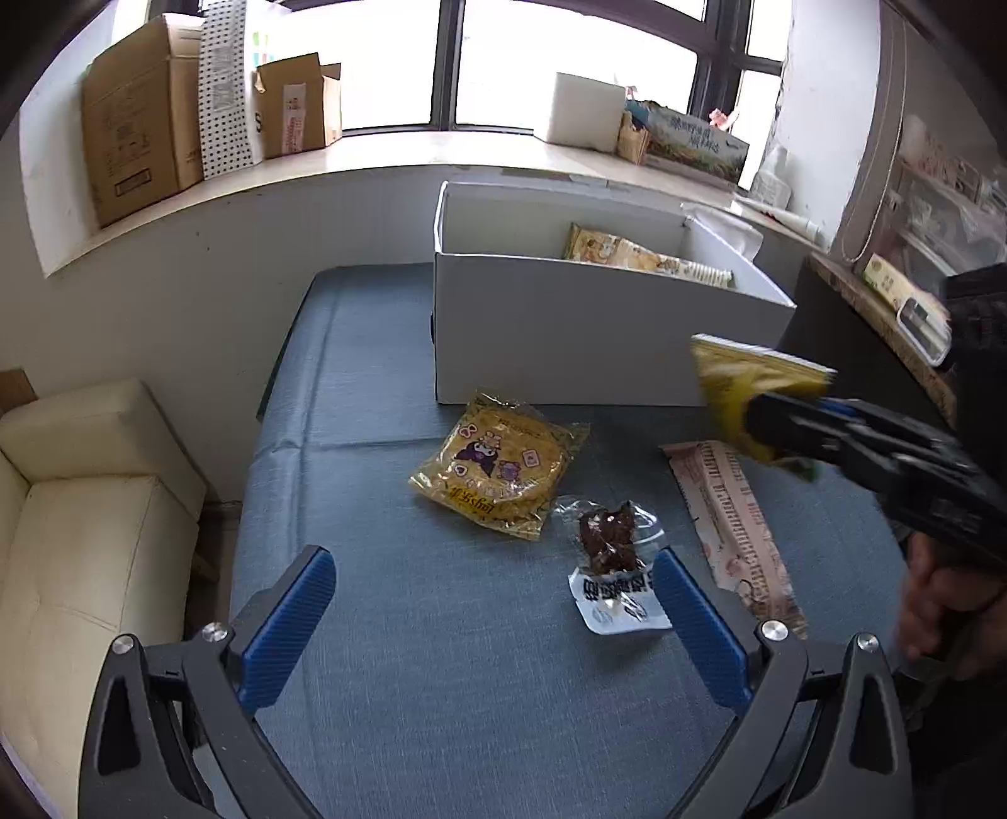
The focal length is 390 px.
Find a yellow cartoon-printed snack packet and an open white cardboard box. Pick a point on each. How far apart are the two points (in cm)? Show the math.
Yellow cartoon-printed snack packet: pixel (498, 467), depth ≈ 23.2 cm
Open white cardboard box: pixel (567, 341), depth ≈ 24.9 cm
Difference across the image ≈ 9.4 cm
Depth difference = 24.9 - 23.2 = 1.7 cm
Total distance = √(difference across the image² + depth difference²) = √(9.4² + 1.7²) = 9.6 cm
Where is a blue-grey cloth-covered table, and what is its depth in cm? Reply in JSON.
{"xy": [403, 681], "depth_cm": 16.2}
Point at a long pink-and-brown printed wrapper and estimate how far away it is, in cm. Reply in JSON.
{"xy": [737, 523], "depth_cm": 21.1}
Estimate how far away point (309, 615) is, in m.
0.087
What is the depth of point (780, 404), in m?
0.118
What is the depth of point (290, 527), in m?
0.208
